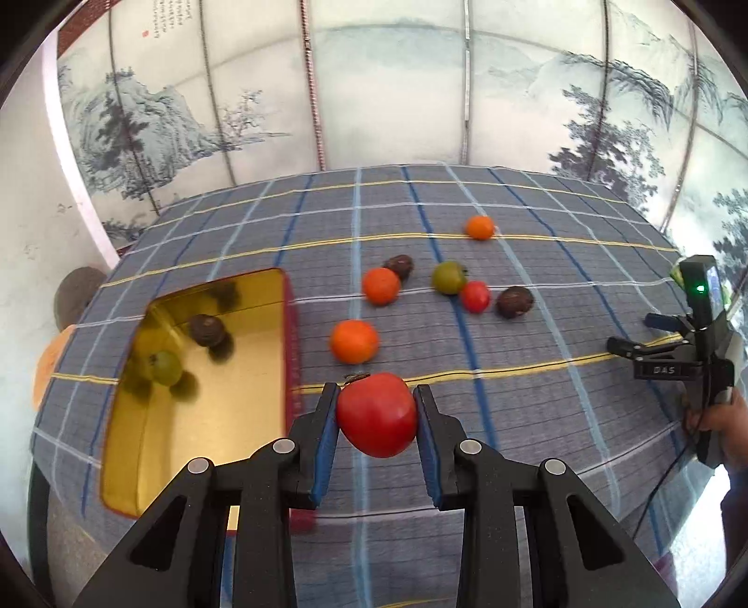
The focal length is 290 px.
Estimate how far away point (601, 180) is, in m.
0.732
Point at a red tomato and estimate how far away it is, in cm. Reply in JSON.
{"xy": [377, 416], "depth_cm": 9.5}
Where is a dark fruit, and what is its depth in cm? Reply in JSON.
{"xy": [515, 300], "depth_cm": 25.6}
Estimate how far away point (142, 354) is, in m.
0.225
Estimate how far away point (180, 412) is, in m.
0.215
